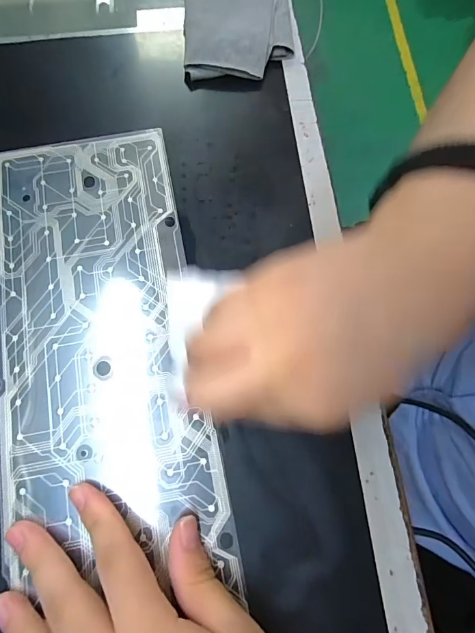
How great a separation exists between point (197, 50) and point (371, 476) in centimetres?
30.2

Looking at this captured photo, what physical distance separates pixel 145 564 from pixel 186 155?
0.239 meters

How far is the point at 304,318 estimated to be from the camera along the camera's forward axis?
0.166 metres

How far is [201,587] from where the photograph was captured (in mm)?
183

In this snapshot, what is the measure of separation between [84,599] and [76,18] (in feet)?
1.263

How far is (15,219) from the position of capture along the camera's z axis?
0.234 metres

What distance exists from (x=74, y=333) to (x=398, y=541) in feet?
0.691

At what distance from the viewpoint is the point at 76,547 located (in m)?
0.198

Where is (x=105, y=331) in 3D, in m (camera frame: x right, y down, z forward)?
(-0.082, 0.008, 0.225)

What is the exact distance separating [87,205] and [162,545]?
0.207 m

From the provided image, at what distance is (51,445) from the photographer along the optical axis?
209 millimetres

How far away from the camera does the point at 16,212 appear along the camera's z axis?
9.25 inches

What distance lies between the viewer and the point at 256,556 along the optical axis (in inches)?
8.17

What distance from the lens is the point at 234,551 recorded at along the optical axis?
0.207 metres

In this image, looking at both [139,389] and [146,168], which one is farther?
[146,168]

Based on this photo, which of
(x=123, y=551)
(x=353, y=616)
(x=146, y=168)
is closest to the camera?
(x=123, y=551)

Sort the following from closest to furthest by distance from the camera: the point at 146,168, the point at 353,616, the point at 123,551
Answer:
the point at 123,551 → the point at 353,616 → the point at 146,168

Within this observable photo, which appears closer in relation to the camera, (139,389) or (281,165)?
(139,389)

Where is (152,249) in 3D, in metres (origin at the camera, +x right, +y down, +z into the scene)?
(-0.057, -0.044, 0.238)

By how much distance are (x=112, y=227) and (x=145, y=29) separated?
0.175 m

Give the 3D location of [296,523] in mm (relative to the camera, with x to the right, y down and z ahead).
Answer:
(29, 107, 212)

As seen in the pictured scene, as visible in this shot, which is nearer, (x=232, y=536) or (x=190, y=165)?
(x=232, y=536)

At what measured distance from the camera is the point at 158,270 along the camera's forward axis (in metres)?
0.235
